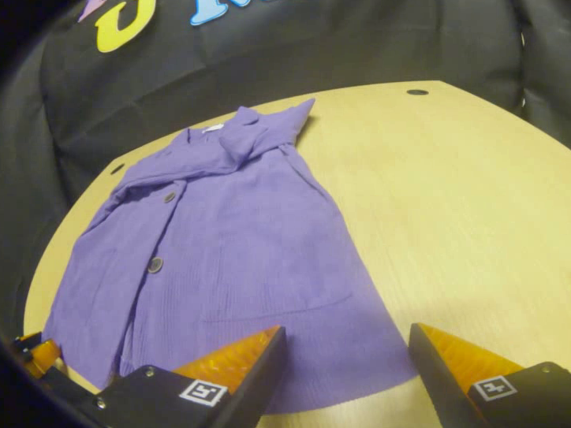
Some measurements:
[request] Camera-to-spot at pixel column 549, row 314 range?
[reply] 8.6 centimeters
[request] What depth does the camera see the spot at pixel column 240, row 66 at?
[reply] 56.8 centimeters
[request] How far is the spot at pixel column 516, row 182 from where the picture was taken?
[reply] 18.4 centimeters
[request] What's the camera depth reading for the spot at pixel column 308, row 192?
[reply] 25.7 centimeters
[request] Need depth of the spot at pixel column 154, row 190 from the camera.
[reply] 37.3 centimeters
